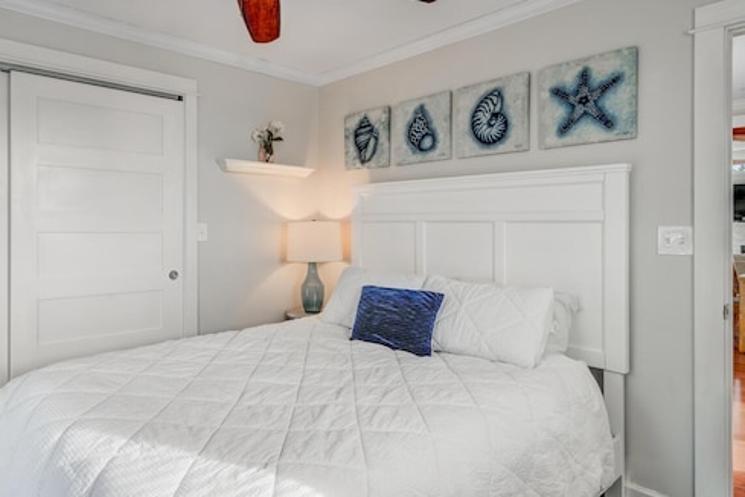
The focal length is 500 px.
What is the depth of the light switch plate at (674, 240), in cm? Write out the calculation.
Endpoints: (657, 240), (692, 240)
Actual size ≈ 15.0 cm
Size in pixels = 692 - 657 = 35 px
Distance from the camera = focal length · actual size / size in pixels = 500 · 15.0 / 35 = 214.3 cm
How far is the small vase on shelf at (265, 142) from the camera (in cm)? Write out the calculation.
Endpoints: (269, 121), (269, 162)
Actual size ≈ 28.5 cm
Size in pixels = 162 - 121 = 41 px
Distance from the camera = focal length · actual size / size in pixels = 500 · 28.5 / 41 = 347.6 cm
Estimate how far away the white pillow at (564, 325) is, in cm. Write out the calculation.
Endpoints: (568, 292), (560, 353)
Actual size ≈ 28.0 cm
Size in pixels = √((568 - 560)² + (353 - 292)²) = 62 px
Distance from the camera = focal length · actual size / size in pixels = 500 · 28.0 / 62 = 225.8 cm
